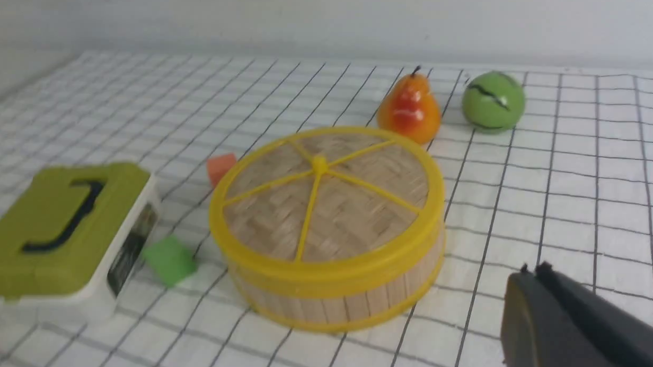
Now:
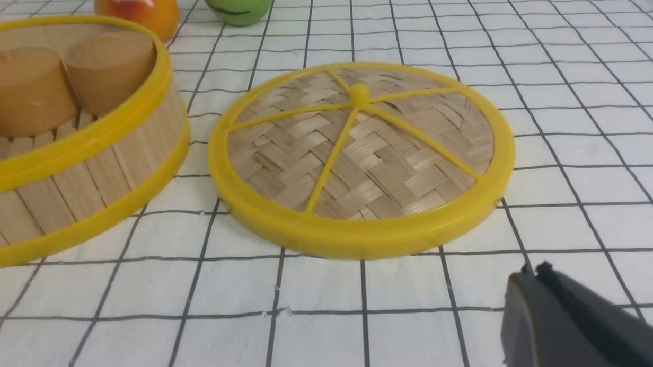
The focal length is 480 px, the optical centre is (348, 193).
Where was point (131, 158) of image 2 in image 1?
[412, 277]
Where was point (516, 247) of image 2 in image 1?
out of view
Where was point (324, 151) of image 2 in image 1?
hidden
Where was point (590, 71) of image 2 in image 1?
out of view
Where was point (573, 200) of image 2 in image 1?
out of view
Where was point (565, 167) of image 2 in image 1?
out of view
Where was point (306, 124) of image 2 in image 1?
hidden
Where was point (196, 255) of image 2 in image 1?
[450, 366]
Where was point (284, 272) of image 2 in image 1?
out of view
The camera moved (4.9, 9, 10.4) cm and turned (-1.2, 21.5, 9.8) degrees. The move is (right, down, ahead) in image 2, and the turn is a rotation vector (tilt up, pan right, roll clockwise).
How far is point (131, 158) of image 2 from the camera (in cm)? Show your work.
Same point in image 1: (412, 277)
Lens distortion: small
Without the rotation = (412, 277) rotated by (1.2, -21.5, -9.8) degrees = (243, 271)
Parallax in y = 271 - 158 = 113 px
Pixels from centre = 271 - 193 = 78 px
Depth = (focal length · move down - pixels from centre · move ahead) / parallax = (480 · 9 - 78 · 10.4) / 113 = (4320 - 811.2) / 113 = 3508.8 / 113 = 31.1 cm
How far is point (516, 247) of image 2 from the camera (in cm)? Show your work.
Same point in image 1: out of view, so can't triangulate
Depth ≈ 29.0 cm
